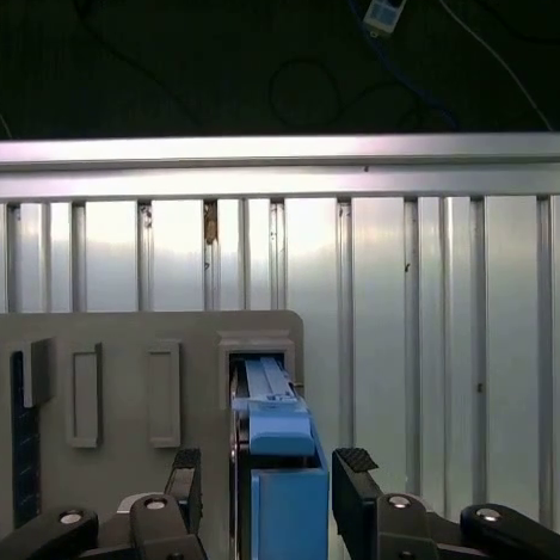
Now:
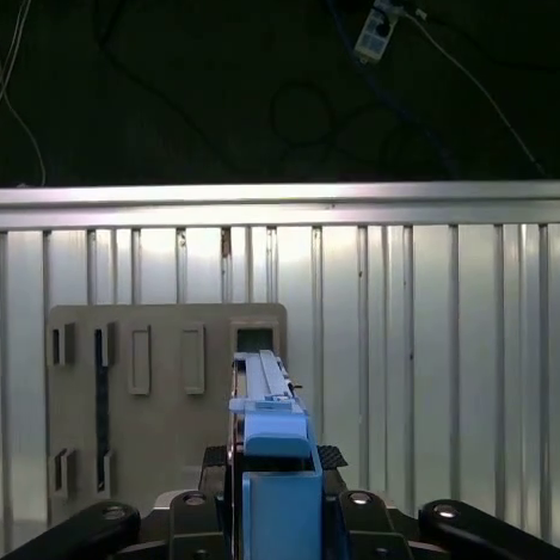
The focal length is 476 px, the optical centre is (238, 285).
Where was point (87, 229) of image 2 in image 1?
[8, 204]
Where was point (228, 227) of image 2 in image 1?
[214, 199]
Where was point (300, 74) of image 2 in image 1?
[302, 50]
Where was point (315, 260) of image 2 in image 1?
[342, 248]
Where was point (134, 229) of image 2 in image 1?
[76, 203]
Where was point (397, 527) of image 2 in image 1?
on the gripper
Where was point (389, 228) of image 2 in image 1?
[450, 200]
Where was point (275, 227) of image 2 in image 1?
[282, 199]
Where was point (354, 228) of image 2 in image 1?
[397, 201]
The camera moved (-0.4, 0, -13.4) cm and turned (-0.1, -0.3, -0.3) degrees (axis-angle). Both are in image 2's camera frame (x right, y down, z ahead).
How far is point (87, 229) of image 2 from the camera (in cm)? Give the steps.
Same point in image 1: (8, 204)
Lens distortion: small
Corrected for the turn = (8, 204) rotated by (0.1, 0.3, 0.3) degrees = (11, 202)
Disparity in x = 11 - 87 = -76 px
Pixels from centre = 11 - 238 = -227 px
Depth = (focal length * move right - pixels from centre * move ahead) / disparity = (476 * (-0.4) - (-227) * (-13.4)) / (-76) = (-190.4 - 3041.8) / (-76) = -3232.2 / (-76) = 42.5 cm
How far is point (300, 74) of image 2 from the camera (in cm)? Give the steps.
Same point in image 1: (302, 50)
Lens distortion: small
Corrected for the turn = (302, 50) rotated by (0.1, 0.3, 0.3) degrees = (306, 49)
Disparity in y = 49 - 74 = -25 px
Pixels from centre = 49 - 285 = -236 px
Depth = (focal length * move down - pixels from centre * move ahead) / disparity = (476 * 0 - (-236) * (-13.4)) / (-25) = (0 - 3162.4) / (-25) = -3162.4 / (-25) = 126.5 cm
